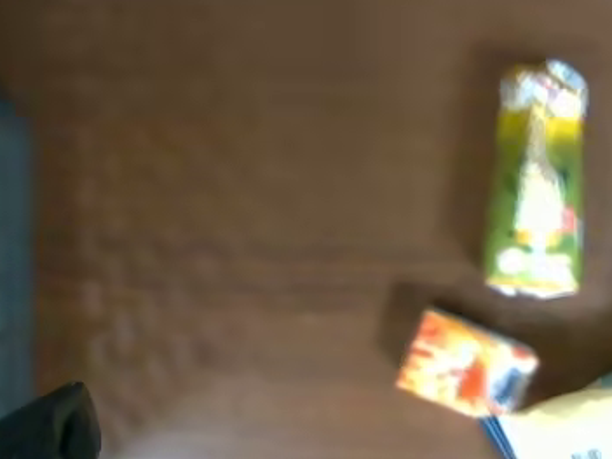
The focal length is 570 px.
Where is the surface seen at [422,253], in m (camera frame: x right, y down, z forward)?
(0.080, 0.016, 0.378)

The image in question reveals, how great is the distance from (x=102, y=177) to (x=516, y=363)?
1.030 feet

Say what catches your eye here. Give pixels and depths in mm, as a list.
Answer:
- orange packet (466, 365): 345 mm

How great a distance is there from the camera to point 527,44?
14.07 inches

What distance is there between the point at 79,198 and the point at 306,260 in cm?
17.3

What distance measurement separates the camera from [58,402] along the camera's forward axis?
0.300 ft

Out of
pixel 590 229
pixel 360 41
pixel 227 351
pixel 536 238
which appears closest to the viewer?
pixel 536 238

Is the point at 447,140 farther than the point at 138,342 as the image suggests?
No

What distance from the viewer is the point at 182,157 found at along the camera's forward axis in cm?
41.5

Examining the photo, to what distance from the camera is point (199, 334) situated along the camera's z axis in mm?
416

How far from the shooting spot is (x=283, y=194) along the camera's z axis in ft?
1.31

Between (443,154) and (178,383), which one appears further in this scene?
(178,383)

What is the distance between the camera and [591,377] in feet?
1.17

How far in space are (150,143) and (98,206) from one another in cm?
6.0

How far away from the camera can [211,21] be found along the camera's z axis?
40.6 cm

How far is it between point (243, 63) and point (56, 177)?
0.16 m

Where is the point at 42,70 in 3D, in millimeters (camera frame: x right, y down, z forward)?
(-191, -117, 436)

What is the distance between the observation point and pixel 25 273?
442mm
